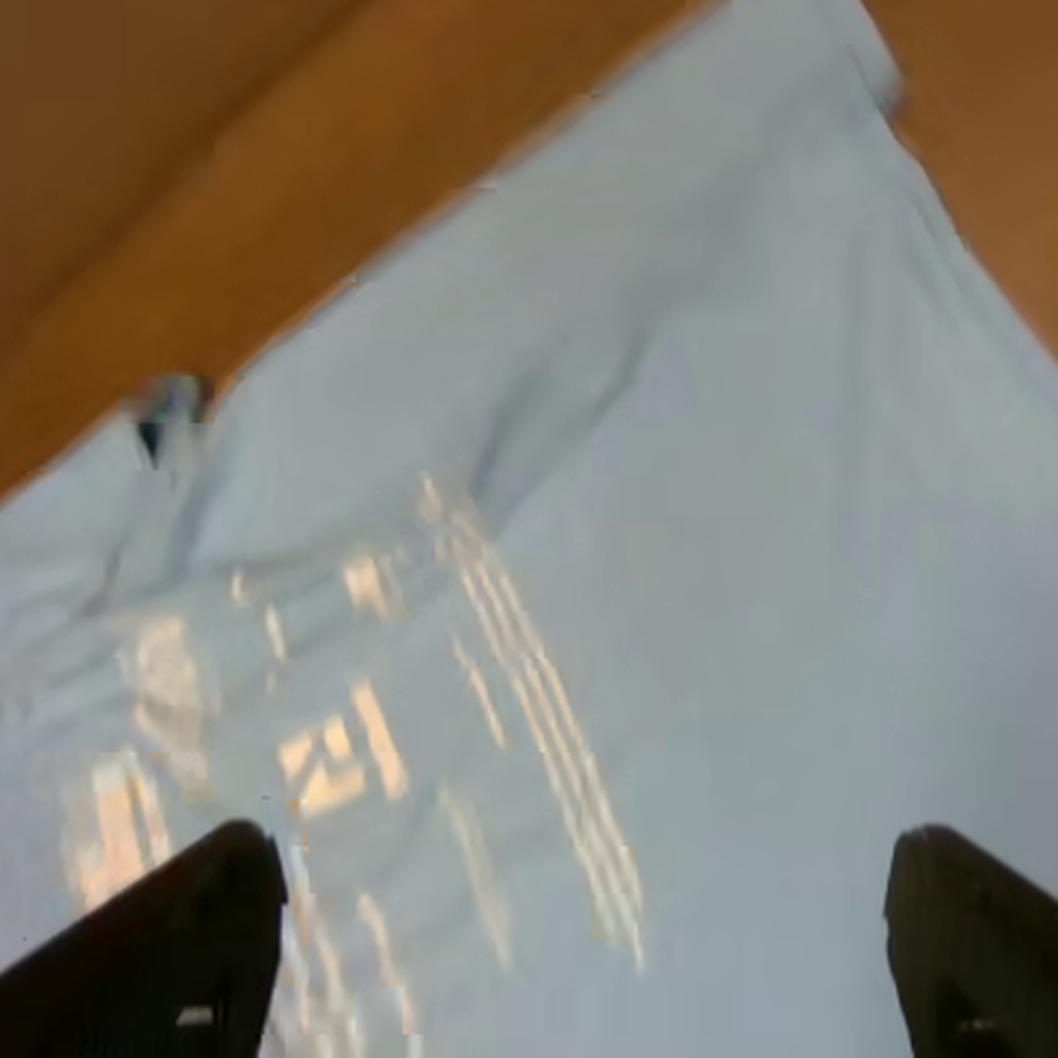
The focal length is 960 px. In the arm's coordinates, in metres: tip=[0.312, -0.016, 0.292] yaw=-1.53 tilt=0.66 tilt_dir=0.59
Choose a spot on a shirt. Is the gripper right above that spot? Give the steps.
Shirt: pixel (621, 592)
Where the gripper would land: (875, 699)
Error right in the image ≈ -0.108 m
Error up in the image ≈ 0.044 m
Image right, in the arm's axes = (cos(yaw), sin(yaw)) = (cos(-1.53), sin(-1.53)) = (0.041, -0.999)
Image up, in the arm's axes = (-sin(yaw), cos(yaw)) = (0.999, 0.041)
Move = error right * image right + error up * image up = -0.108 * (0.041, -0.999) + 0.044 * (0.999, 0.041) = (0.040, 0.110) m
New position = tip + move = (0.312, -0.016) + (0.040, 0.110) = (0.352, 0.094) m
Distance to move = sqrt(0.040^2 + 0.110^2) = 0.117 m
Lined up (within 0.02 m)? 0.117 >= 0.02, so no
